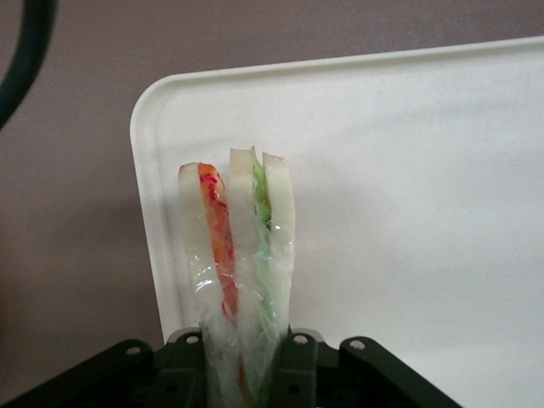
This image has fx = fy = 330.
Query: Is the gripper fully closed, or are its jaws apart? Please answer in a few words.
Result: Its jaws are apart.
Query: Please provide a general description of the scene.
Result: A sandwich in clear plastic wrapping, with white bread and red and green fillings, is positioned between the black jaws of a gripper. Behind it is a plain off-white tray with a rounded corner, set against a brownish surface. Part of a dark, curved object is visible at the upper left.
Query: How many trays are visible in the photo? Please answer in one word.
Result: One
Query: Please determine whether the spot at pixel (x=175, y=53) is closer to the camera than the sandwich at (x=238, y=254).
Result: No.
